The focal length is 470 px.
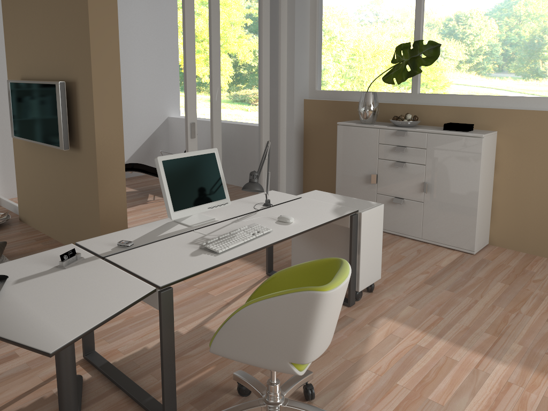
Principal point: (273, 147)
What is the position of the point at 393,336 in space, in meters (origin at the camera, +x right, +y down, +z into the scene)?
(0.74, 1.18, 2.92)

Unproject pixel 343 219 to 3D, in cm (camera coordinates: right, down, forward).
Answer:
(48, 50, 323)

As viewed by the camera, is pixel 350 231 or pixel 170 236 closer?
pixel 170 236

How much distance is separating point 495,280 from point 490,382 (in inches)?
54.7

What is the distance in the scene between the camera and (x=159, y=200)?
6.04m

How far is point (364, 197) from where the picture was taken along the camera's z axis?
4948 millimetres

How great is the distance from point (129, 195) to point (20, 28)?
2.52m

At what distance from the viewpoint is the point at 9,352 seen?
274cm

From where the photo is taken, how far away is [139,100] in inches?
289

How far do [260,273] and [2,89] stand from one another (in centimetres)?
373

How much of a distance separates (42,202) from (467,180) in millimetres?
4083

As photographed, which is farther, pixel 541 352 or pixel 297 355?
pixel 541 352

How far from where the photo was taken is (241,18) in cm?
504

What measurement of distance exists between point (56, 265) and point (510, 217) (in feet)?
12.6

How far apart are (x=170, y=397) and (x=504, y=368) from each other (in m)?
1.81

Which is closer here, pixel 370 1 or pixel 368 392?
pixel 368 392

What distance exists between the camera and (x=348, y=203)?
3453 millimetres

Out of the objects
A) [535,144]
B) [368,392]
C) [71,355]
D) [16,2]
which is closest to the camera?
[71,355]

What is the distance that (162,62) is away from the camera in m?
7.59

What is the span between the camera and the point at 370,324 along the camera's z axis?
307 cm

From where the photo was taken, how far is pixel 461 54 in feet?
15.1

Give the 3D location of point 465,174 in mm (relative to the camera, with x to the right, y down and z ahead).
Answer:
(1710, 241, 4211)

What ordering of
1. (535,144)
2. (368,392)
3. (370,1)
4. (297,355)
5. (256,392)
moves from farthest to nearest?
(370,1), (535,144), (368,392), (256,392), (297,355)
